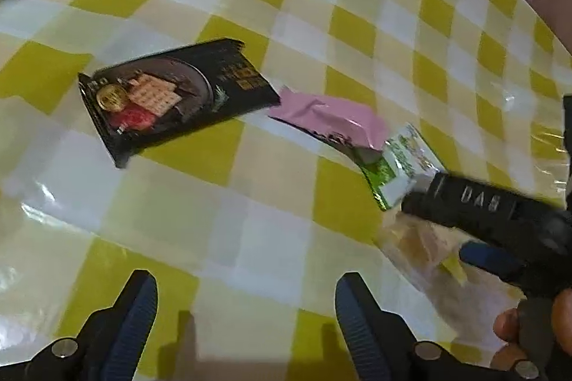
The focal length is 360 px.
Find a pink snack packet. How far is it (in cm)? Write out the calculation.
Pixel: (337, 121)
Edges: (279, 104), (388, 136)
Apparent span = sqrt((388 - 279)^2 + (136 - 104)^2) = 114 px
True span: about 8.1 cm
Distance = focal length * true span / apparent span = 360 * 8.1 / 114 = 25.6 cm
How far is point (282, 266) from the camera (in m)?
0.196
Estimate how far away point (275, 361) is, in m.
0.167
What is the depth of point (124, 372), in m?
0.078
